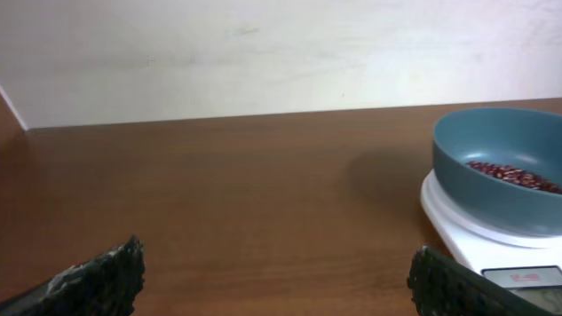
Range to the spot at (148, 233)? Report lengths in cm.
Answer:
About 34.3 cm from the camera.
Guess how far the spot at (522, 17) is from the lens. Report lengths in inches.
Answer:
20.8 in or so.
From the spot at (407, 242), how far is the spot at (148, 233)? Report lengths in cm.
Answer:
Straight line: 29.6 cm.
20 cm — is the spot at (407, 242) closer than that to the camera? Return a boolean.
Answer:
false
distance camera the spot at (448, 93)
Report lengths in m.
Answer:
Maybe 0.604 m.
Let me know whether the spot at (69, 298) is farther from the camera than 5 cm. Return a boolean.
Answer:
true
